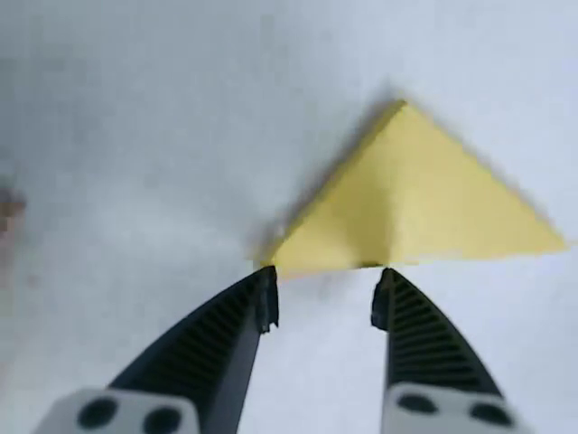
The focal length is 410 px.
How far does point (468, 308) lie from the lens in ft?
0.506

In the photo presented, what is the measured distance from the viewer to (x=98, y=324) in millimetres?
163

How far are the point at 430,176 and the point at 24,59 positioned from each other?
0.129 meters

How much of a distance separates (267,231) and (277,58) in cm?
5.7

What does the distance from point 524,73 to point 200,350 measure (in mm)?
119

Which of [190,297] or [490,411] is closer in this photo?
[490,411]

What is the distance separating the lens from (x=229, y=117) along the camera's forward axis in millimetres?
127

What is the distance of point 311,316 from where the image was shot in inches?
6.30

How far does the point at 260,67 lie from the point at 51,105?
0.066 meters

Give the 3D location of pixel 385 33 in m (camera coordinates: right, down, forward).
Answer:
(0.025, -0.052, 0.116)

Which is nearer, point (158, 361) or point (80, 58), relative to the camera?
point (158, 361)

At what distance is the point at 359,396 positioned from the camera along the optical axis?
0.174 meters

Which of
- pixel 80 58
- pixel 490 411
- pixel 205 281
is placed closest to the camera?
pixel 490 411

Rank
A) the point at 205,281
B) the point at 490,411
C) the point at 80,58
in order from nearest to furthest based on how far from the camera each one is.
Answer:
1. the point at 490,411
2. the point at 80,58
3. the point at 205,281

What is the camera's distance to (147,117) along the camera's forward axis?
0.421 ft

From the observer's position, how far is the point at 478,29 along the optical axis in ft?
0.385

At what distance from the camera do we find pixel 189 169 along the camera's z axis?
0.136 meters

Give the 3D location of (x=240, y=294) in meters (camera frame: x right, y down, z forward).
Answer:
(-0.016, 0.022, 0.115)

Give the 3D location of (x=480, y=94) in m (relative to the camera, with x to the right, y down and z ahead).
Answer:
(0.055, -0.037, 0.124)

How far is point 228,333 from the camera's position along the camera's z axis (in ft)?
0.328

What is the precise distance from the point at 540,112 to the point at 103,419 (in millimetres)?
140

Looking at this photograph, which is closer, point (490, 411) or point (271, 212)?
point (490, 411)

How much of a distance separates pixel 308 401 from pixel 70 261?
111 millimetres
